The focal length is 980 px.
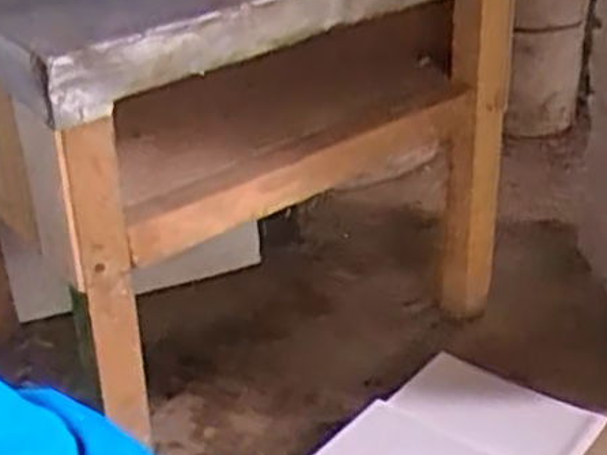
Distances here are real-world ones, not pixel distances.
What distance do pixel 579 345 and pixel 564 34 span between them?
51.1 centimetres

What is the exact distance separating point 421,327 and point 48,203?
0.459 m

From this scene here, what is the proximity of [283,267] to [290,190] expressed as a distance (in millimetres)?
360

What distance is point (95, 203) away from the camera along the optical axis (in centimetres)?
65.6

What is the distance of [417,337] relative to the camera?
100.0cm

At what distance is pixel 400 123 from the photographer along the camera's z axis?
769 mm

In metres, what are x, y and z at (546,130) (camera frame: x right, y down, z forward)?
(0.325, -0.130, 1.303)

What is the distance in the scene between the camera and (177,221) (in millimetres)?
700

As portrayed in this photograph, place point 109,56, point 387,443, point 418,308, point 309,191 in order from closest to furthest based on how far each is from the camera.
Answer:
point 109,56, point 309,191, point 387,443, point 418,308

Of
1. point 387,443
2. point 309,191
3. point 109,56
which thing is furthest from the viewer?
point 387,443

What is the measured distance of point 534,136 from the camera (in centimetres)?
131.2

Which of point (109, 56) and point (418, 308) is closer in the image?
point (109, 56)

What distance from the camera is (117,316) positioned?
2.321ft

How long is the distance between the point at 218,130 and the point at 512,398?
1.134ft

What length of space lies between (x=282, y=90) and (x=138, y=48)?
15.1 centimetres

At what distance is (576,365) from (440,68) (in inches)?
11.83

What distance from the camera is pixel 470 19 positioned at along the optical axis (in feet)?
2.684

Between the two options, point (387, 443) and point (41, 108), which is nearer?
point (41, 108)

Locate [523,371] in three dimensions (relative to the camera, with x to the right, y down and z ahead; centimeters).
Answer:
(20.5, 13.4, 90.5)

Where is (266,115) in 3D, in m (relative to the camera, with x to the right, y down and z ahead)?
(-0.028, -0.086, 0.756)

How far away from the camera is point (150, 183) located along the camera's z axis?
77.9cm

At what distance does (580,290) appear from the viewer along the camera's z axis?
38.93 inches
